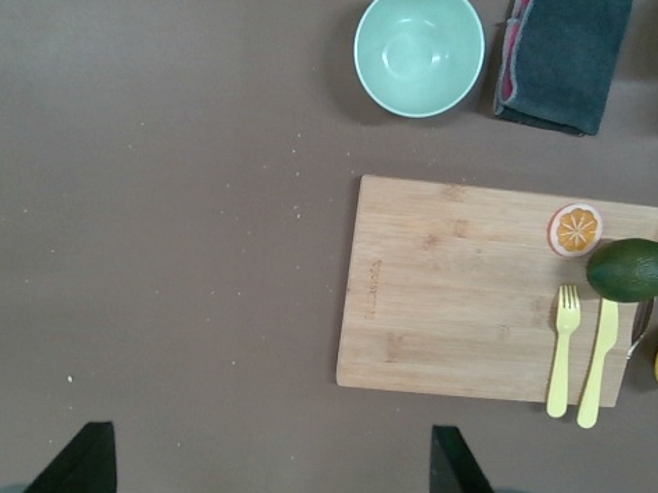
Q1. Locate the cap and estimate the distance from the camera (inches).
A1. Not in the image

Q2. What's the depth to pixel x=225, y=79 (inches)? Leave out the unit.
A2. 21.2

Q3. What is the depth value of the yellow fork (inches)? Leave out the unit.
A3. 23.8

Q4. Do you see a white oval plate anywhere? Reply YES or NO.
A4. NO

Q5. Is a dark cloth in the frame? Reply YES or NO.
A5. YES

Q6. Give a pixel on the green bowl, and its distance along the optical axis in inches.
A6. x=417, y=46, 20.7 inches

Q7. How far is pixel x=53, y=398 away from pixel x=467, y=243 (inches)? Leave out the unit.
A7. 19.8

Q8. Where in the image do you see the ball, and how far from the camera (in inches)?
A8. Not visible

